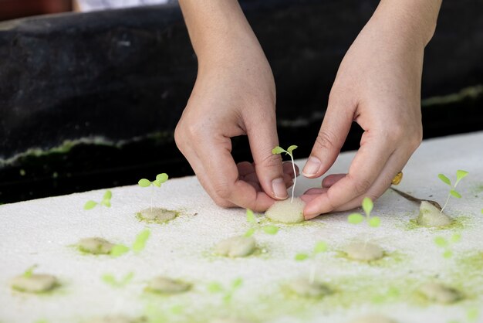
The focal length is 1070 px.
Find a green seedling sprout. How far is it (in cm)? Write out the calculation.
Pixel: (293, 164)
Edges: (281, 147), (292, 201)
Size in the image = sqrt((292 - 281)^2 + (201 - 147)^2) = 55 px
Real size ≈ 4.3 cm
Distance from the camera = focal length * real size / size in the image = 1070 * 4.3 / 55 = 83.7 cm
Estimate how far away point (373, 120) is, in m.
0.819
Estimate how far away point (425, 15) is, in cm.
88.5
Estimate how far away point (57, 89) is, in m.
1.078
